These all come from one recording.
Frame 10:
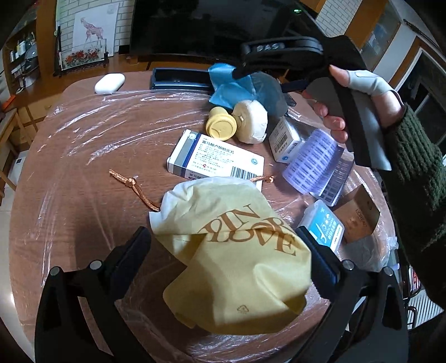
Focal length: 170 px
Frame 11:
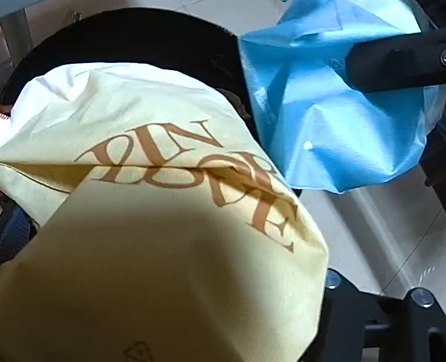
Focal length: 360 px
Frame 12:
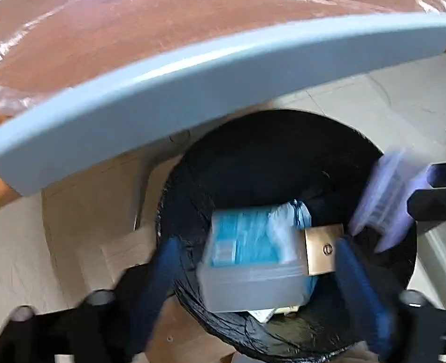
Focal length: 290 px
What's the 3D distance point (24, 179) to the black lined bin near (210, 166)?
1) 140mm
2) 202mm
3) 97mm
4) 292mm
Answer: 2
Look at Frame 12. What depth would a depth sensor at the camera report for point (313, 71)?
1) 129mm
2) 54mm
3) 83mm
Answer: 1
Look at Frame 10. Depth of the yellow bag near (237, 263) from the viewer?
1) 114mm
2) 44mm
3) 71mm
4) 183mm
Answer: 3
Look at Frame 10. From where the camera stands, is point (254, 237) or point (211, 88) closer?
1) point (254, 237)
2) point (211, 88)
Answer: 1
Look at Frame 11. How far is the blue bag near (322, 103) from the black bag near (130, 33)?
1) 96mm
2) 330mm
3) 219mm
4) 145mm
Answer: 3
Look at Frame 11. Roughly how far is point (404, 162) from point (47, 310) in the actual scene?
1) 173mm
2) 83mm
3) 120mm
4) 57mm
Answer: 3
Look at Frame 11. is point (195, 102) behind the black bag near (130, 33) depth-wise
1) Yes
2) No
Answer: 2
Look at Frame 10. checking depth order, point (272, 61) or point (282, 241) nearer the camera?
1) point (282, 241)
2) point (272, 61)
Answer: 1
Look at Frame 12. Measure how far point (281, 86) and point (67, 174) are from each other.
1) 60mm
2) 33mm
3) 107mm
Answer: 3
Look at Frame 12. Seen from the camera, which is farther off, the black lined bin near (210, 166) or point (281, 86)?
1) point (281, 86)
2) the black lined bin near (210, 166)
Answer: 2
